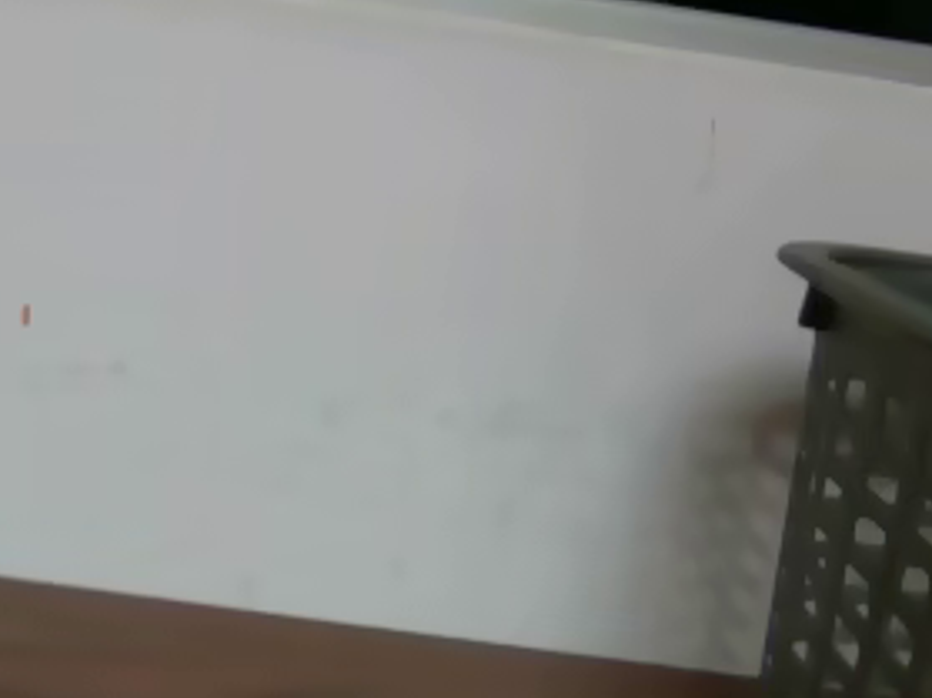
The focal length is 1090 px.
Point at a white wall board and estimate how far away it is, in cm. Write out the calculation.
Location: (385, 395)
Edge pixels: (322, 615), (405, 10)
Apparent size = √((405 − 322)² + (615 − 10)²) = 611 px
Physical size ≈ 35.4 cm
Distance from the camera = focal length × physical size / apparent size = 1090 × 35.4 / 611 = 63.2 cm
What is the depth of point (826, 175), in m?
0.585
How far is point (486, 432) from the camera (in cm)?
63.8
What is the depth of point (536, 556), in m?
0.664
